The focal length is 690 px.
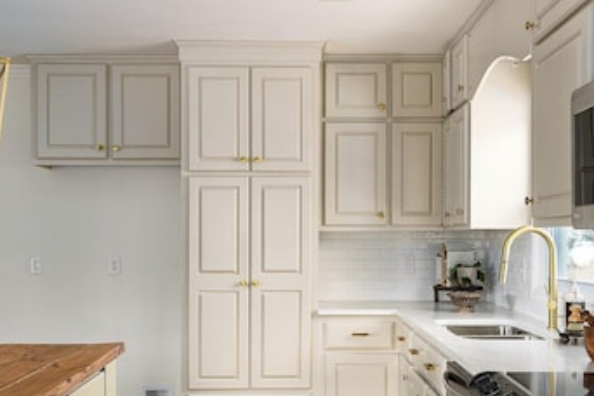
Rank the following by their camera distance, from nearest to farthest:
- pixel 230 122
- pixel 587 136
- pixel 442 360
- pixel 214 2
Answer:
1. pixel 587 136
2. pixel 442 360
3. pixel 214 2
4. pixel 230 122

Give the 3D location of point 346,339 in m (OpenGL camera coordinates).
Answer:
(0.28, -0.80, -3.84)

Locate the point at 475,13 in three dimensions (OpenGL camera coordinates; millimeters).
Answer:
(854, 881, -3366)

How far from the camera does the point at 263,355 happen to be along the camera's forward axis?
12.6ft

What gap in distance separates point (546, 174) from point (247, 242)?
6.38ft

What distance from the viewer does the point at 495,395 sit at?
1.81 meters

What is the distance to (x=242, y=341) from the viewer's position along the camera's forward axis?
384cm

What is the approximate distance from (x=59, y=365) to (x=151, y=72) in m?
2.40

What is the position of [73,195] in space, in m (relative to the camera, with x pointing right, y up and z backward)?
(-1.43, 0.01, -4.50)

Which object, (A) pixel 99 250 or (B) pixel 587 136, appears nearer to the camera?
(B) pixel 587 136

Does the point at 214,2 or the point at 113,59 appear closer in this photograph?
the point at 214,2

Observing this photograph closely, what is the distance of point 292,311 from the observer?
3851 millimetres

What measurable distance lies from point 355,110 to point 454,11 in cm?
94

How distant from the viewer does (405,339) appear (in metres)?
3.65

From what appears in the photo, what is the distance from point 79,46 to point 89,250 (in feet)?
4.24

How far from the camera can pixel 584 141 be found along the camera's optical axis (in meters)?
1.82

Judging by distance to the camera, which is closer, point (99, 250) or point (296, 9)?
point (296, 9)

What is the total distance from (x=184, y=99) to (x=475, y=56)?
159 cm

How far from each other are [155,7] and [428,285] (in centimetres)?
231

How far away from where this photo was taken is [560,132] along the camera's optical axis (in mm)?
2182

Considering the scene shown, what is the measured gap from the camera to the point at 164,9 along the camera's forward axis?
3399mm

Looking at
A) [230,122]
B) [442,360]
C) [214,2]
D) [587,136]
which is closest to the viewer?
[587,136]

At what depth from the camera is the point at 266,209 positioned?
3894 mm
